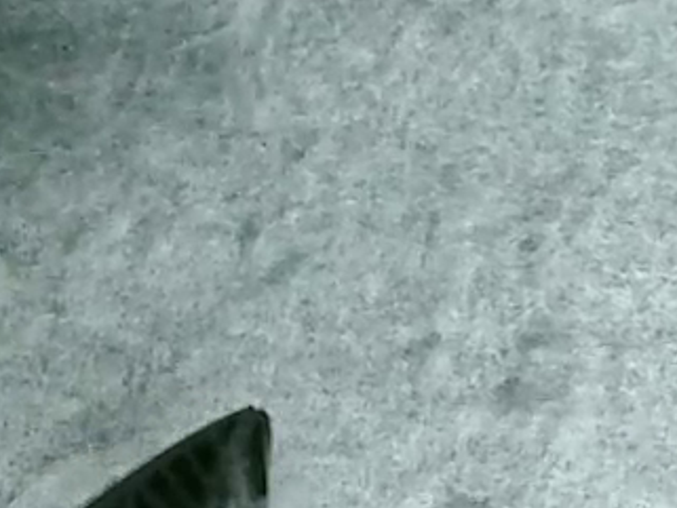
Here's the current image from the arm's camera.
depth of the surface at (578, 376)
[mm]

233mm

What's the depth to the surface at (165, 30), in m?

0.222m

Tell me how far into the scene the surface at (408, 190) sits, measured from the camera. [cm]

22.7cm

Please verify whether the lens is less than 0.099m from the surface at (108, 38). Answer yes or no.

no

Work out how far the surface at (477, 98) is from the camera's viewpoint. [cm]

22.6cm

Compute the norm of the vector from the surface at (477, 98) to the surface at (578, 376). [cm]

7.2cm

